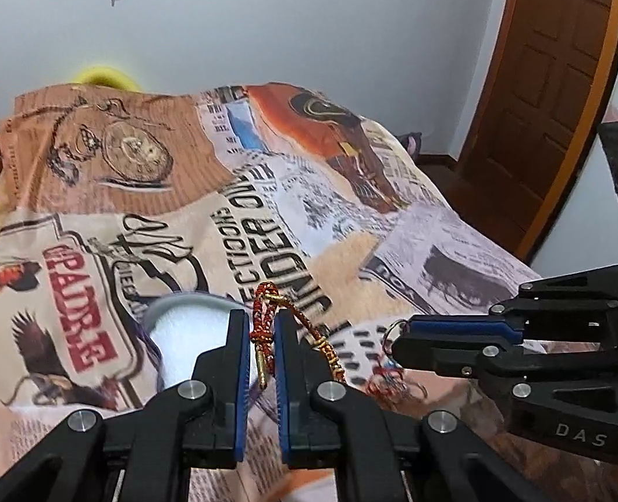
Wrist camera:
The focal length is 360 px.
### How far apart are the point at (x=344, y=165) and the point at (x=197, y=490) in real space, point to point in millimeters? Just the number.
591

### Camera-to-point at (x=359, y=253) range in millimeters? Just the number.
337

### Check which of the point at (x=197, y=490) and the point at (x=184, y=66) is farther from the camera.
point at (x=184, y=66)

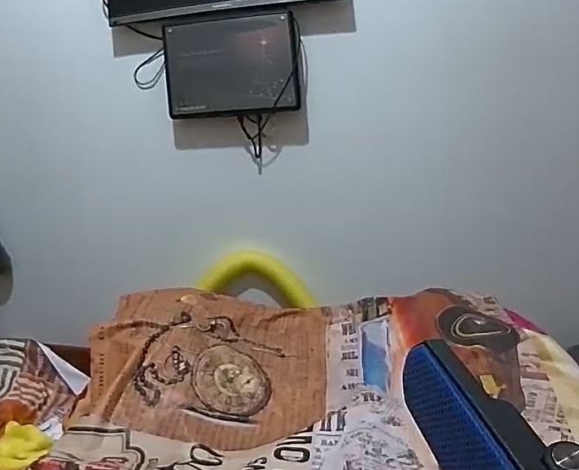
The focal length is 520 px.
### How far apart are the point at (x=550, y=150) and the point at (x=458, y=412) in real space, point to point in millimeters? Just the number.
1645

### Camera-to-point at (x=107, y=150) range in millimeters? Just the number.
1624

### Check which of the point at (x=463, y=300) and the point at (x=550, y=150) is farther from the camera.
point at (x=550, y=150)

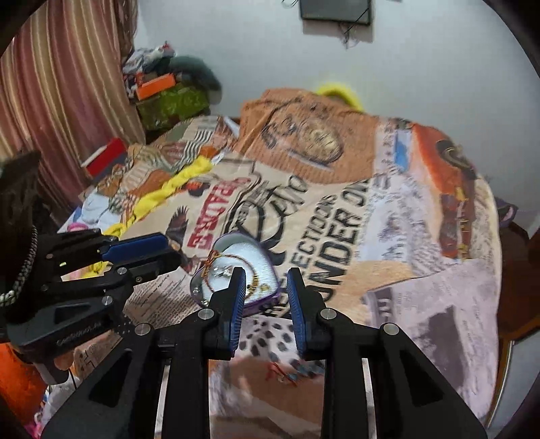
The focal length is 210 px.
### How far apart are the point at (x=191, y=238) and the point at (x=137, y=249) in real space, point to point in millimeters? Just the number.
154

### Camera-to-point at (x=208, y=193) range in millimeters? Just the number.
341

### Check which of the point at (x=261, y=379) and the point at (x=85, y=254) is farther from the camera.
point at (x=261, y=379)

